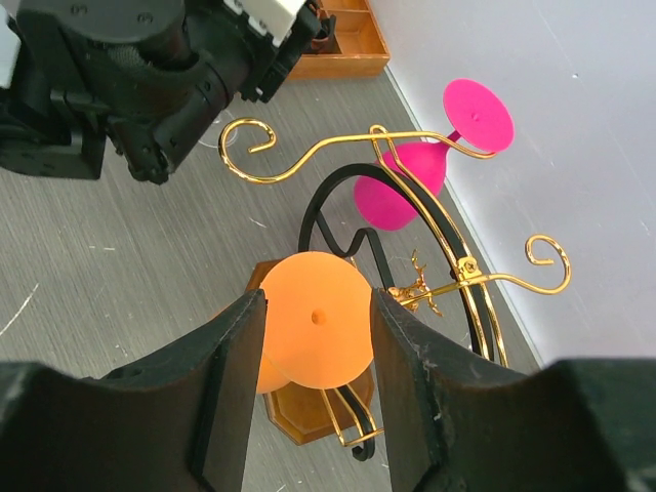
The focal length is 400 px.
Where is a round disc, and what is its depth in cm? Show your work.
Pixel: (318, 335)
Opposite edges: (315, 252), (319, 387)
Size in pixels = sqrt((319 - 315)^2 + (387 - 252)^2) = 135 px
True size: about 7.2 cm
Depth = focal length * true size / size in pixels = 400 * 7.2 / 135 = 21.3 cm
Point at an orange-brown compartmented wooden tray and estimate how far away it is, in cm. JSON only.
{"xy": [359, 53], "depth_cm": 67.1}
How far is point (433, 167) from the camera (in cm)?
38.9
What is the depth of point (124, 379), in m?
0.067
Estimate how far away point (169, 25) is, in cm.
18.1
